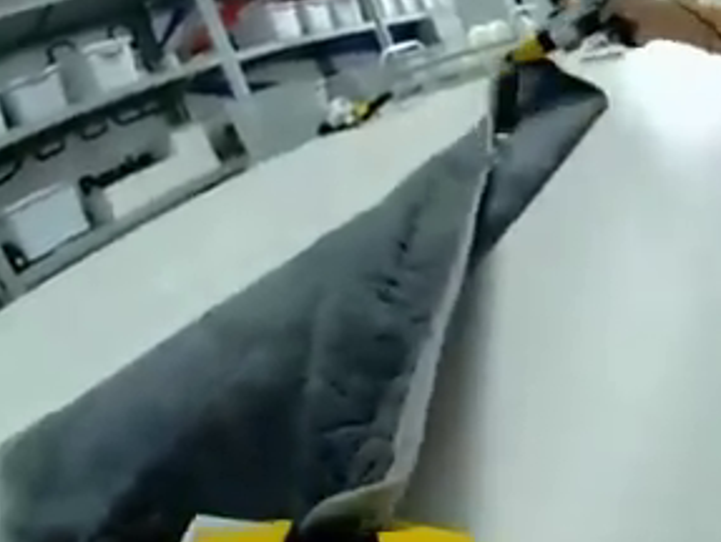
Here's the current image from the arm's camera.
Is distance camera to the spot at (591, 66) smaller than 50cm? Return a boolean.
false
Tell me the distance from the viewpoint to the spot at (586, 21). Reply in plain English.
It's 54.5cm away.
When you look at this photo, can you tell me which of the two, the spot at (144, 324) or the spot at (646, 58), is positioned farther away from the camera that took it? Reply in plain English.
The spot at (646, 58), it's more distant.
